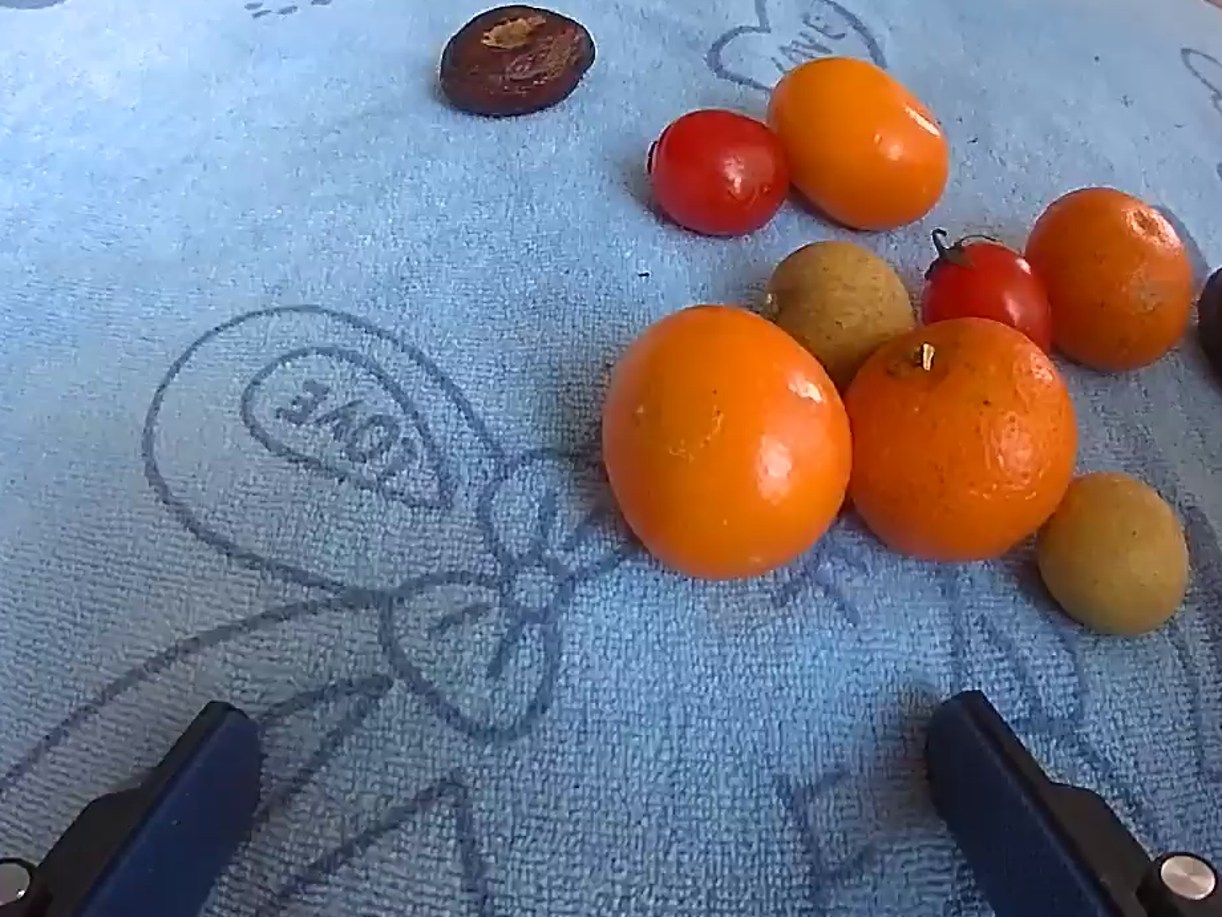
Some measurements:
Input: Which direction, right or left, would you tug the orange egg-shaped fruit near <862, 140> to get it farther from the middle of the image?
A: left B: right
Output: B
Input: Counting items across the picture from one side, which side, left or right, should you count from for the orange egg-shaped fruit near <862, 140> to be counted after the dark fruit near <516, 56>?
A: left B: right
Output: A
Input: Turning the picture 90 degrees anticlockwise into portrait, which half would hold the towel near <175, 362>, the top or bottom?
A: top B: bottom
Output: B
Input: In a left-right flipped copy of this picture, which side would the round orange near <721, 421> be on relative to the dark fruit near <516, 56>, right or left?
A: left B: right
Output: A
